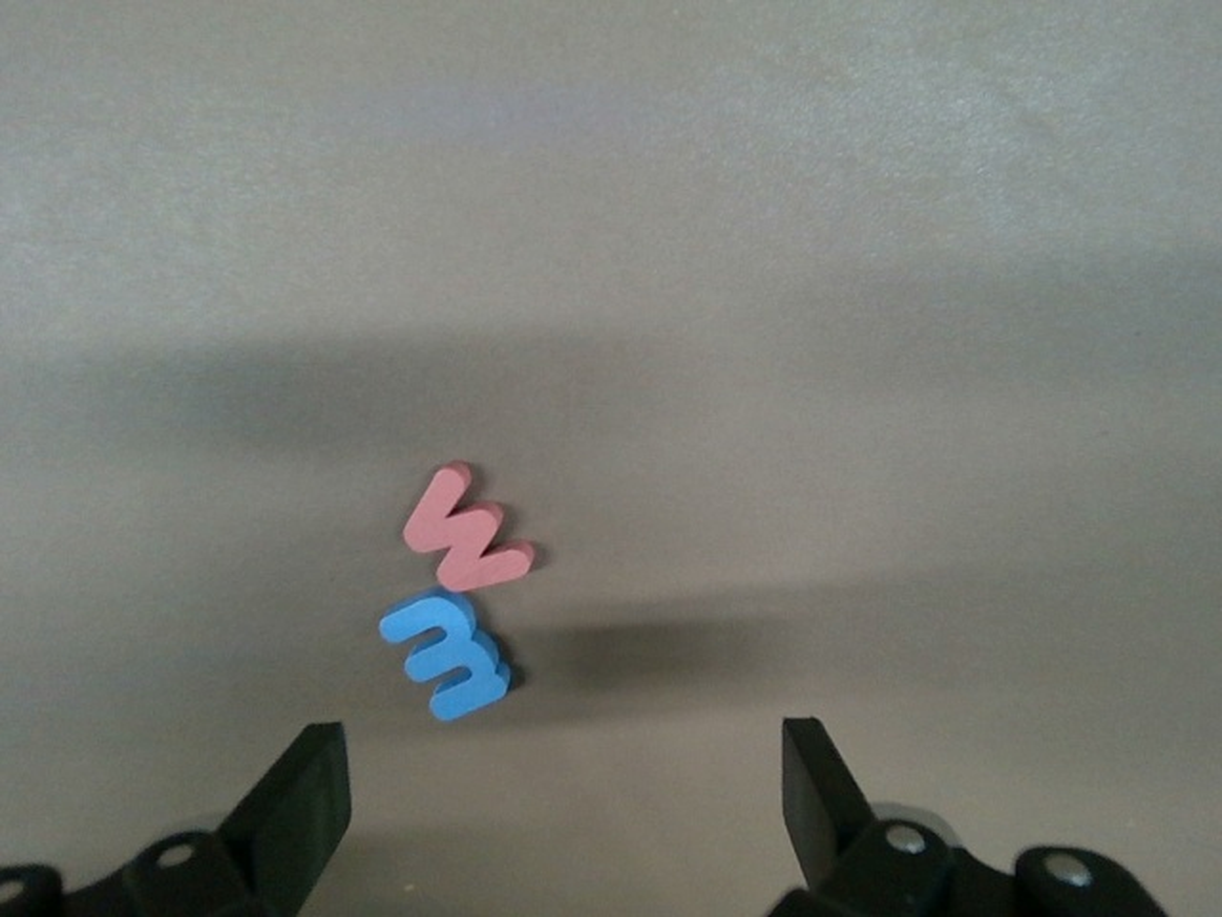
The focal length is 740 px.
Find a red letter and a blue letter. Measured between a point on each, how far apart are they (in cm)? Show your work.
Red letter: pixel (466, 530), depth ≈ 19.5 cm
Blue letter: pixel (443, 654), depth ≈ 20.6 cm
Gap across the image ≈ 3.7 cm
Depth gap = 20.6 - 19.5 = 1.1 cm
Distance = √(gap across the image² + depth gap²) = √(3.7² + 1.1²) = 3.9 cm
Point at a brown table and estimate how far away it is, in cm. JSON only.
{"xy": [860, 285], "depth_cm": 18.4}
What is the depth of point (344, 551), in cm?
20.6
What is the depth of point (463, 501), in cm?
20.1
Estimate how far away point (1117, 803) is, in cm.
22.3
